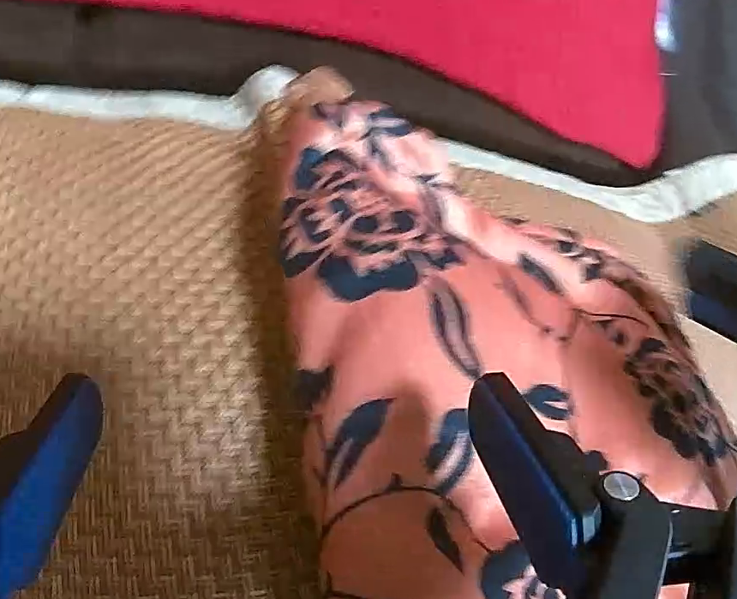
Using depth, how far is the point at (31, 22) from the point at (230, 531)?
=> Roughly 0.333 meters in a straight line.
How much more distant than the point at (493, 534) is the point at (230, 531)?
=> About 0.044 meters.
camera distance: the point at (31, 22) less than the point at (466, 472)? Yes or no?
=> No.
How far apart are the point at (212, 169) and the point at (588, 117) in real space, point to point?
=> The distance is about 0.397 meters.
